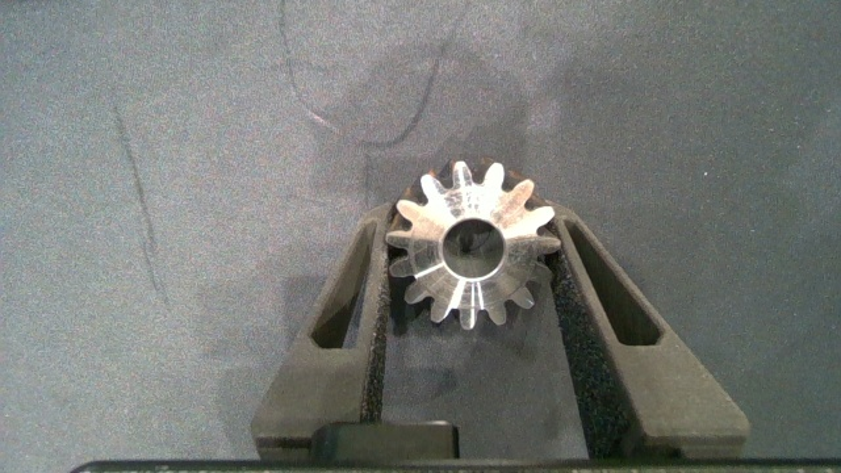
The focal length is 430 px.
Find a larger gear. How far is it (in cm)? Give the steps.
Position in the image: (475, 243)
Endpoints: (435, 320), (503, 170)
Size in pixels = √((503 − 435)² + (320 − 170)²) = 165 px
Actual size ≈ 3.9 cm
Depth = focal length × actual size ÷ size in pixels = 430 × 3.9 ÷ 165 = 10.2 cm
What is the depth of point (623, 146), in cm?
11.9
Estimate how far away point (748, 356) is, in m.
0.134
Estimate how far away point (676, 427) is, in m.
0.062
